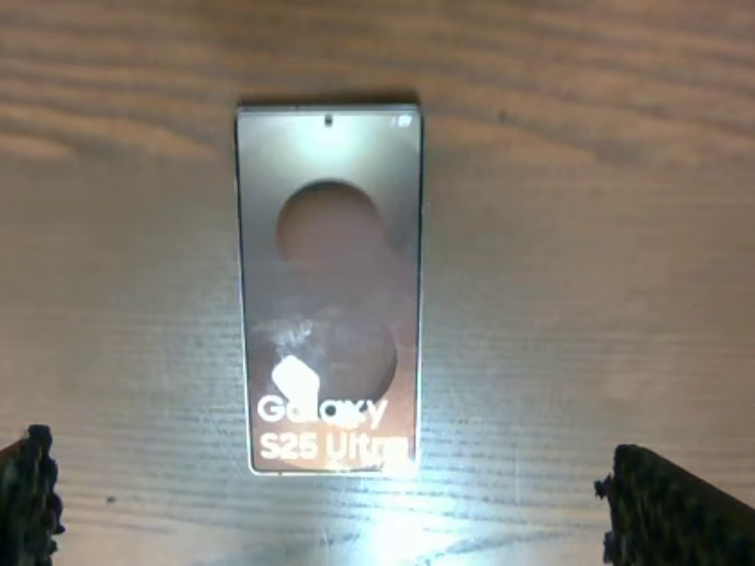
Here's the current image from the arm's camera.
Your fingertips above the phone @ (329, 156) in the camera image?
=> no
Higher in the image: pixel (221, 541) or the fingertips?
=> the fingertips
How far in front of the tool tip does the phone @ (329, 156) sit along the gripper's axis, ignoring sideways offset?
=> 163 mm
